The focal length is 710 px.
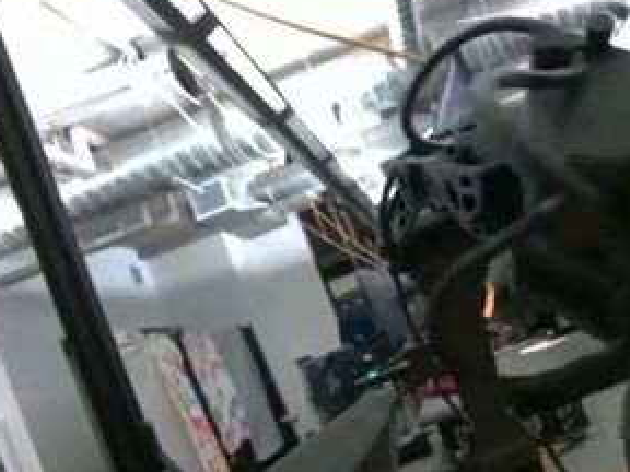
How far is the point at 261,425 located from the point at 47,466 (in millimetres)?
1491

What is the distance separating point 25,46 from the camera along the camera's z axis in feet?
12.511

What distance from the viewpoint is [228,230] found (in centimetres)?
571.2

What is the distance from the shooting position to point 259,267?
569.9 cm

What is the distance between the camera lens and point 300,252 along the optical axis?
18.659 ft

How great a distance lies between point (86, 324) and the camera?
2.651 feet

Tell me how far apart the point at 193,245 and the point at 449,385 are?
514.9 cm

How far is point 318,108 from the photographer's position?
15.643 ft

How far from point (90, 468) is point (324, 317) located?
1.996m

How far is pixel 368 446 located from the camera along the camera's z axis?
0.083 meters

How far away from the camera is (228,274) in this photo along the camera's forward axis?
18.715 ft

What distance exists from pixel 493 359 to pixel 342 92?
4209mm

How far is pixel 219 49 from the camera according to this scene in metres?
2.830

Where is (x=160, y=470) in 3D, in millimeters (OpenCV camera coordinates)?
(-160, 251, 777)

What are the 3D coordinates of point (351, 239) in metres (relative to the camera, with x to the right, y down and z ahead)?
(0.292, 0.029, 5.388)

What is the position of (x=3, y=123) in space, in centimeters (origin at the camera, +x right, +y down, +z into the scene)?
(-32.3, -11.7, 84.3)
